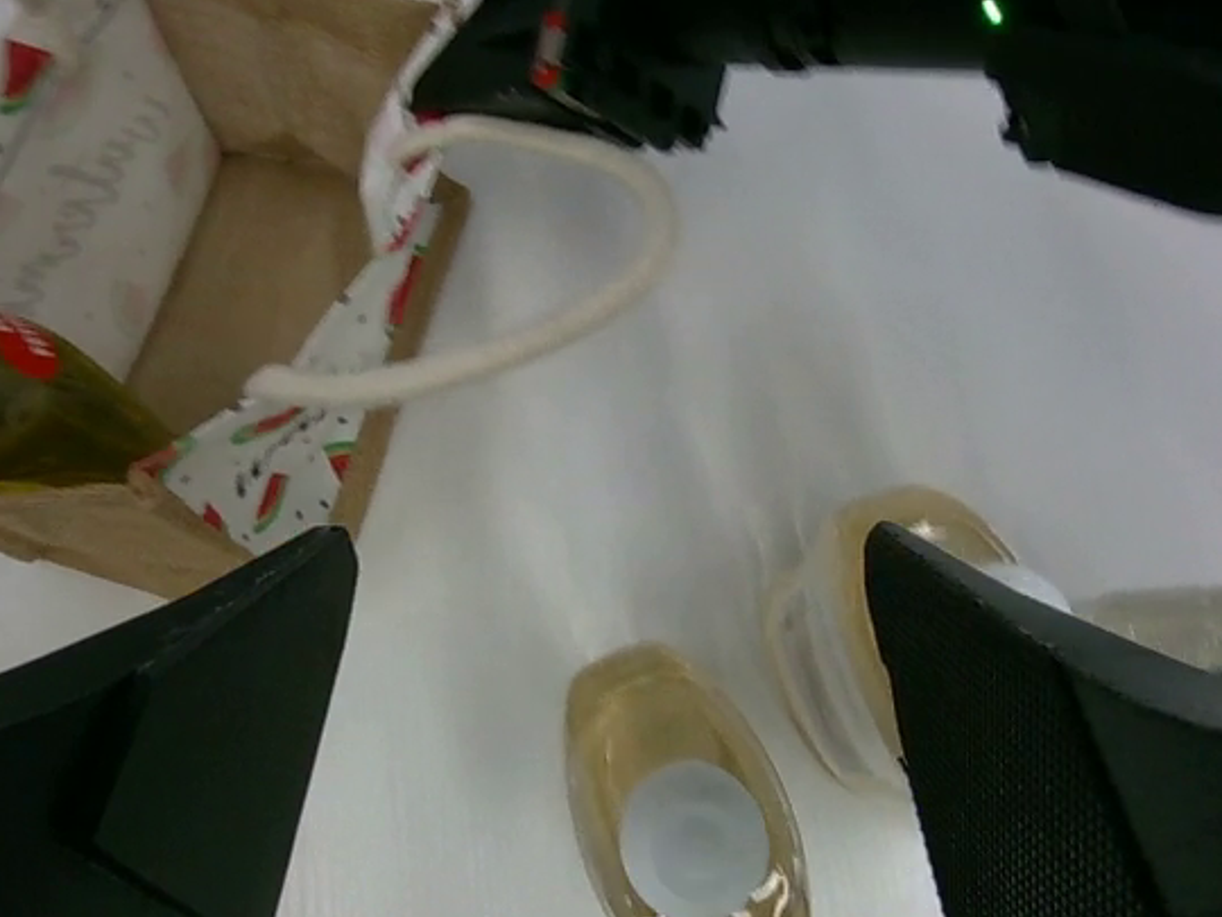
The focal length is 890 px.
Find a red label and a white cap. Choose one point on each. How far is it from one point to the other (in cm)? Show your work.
Red label: at (19, 340), depth ≈ 23.8 cm
White cap: at (691, 829), depth ≈ 17.2 cm
Gap across the image ≈ 20.4 cm
Depth gap = 23.8 - 17.2 = 6.6 cm
Straight-line distance = sqrt(gap across the image^2 + depth gap^2) = sqrt(20.4^2 + 6.6^2) = 21.4 cm
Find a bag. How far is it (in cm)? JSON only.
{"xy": [290, 57], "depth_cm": 33.5}
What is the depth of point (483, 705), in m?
0.36
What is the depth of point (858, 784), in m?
0.32
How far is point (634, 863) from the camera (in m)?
0.18
